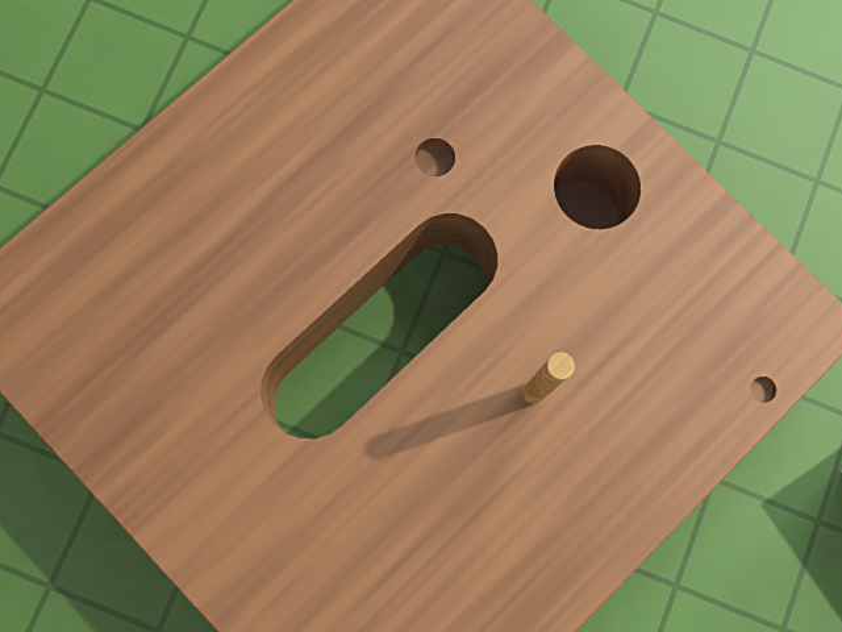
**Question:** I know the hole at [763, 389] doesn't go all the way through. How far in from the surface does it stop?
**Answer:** 0.4 cm.

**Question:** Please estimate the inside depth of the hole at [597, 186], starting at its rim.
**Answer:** 3.7 cm.

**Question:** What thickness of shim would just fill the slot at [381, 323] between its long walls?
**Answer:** 3.0 cm.

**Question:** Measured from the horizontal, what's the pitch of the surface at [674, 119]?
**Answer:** 0 degrees.

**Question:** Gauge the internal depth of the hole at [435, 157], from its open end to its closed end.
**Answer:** 0.7 cm.

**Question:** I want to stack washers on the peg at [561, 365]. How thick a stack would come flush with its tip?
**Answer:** 5.8 cm.

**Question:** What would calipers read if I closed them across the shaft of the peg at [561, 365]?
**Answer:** 0.7 cm.

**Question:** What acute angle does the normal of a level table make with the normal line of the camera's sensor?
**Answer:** 11 degrees.

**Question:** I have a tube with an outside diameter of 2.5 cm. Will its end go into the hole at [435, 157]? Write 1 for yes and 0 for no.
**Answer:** 0

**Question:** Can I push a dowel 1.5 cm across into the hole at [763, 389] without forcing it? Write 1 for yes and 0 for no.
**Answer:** 0

